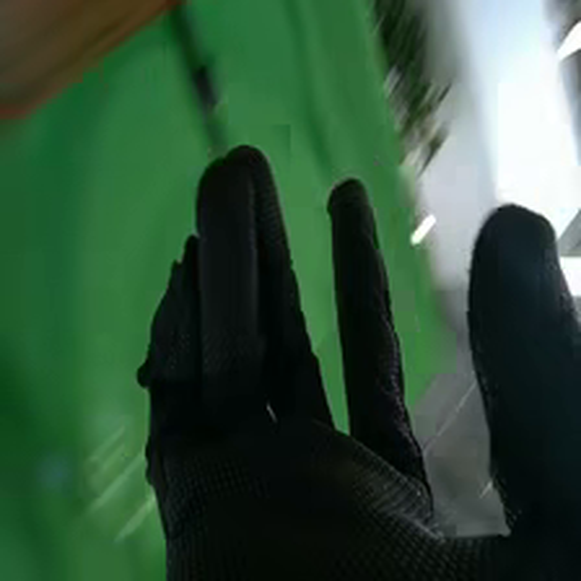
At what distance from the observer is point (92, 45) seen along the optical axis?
31.4cm
